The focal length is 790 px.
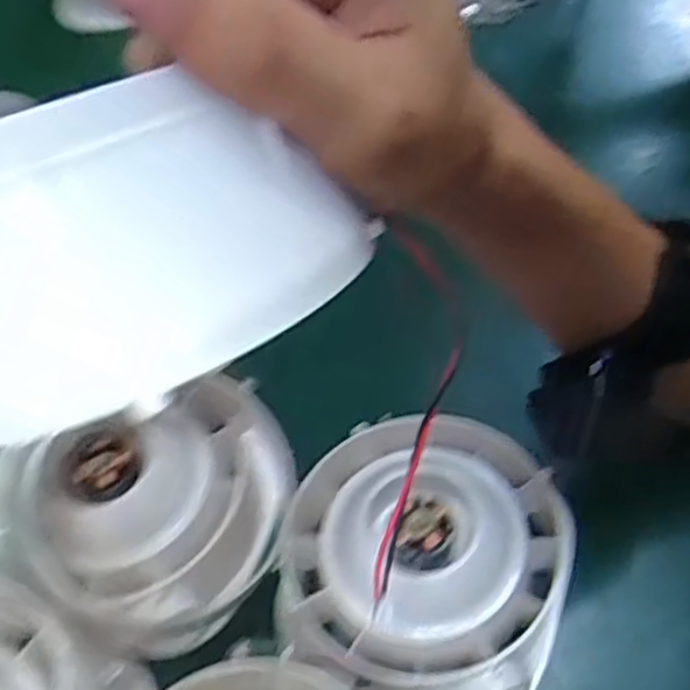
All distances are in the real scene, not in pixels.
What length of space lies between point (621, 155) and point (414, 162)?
1.741 feet

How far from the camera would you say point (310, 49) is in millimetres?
154

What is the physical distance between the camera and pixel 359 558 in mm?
349

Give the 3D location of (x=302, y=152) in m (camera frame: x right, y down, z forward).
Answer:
(-0.008, -0.039, 0.170)

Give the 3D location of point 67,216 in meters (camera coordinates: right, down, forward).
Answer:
(-0.048, -0.022, 0.145)

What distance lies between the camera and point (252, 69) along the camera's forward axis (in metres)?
0.150

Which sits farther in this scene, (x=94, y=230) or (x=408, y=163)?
(x=408, y=163)

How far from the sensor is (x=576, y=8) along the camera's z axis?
0.654 meters

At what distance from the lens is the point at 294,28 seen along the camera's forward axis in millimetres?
152

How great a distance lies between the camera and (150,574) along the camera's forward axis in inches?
14.37

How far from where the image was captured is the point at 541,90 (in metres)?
0.640

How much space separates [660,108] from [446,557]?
45.0 centimetres

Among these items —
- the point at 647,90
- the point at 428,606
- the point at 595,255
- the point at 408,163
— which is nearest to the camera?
the point at 408,163

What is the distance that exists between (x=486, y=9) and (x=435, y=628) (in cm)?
50.8

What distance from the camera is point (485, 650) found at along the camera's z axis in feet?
1.110

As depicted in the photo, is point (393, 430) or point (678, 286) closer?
point (678, 286)

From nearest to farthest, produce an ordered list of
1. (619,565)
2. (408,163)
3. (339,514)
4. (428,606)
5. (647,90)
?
(408,163) → (428,606) → (339,514) → (619,565) → (647,90)

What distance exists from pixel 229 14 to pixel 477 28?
0.552m

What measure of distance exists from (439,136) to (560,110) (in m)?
0.504

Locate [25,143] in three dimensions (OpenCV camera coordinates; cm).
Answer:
(-5.3, -3.3, 14.1)

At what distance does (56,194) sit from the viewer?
5.66 inches

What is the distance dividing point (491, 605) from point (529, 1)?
0.512 m

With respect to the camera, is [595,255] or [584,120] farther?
[584,120]
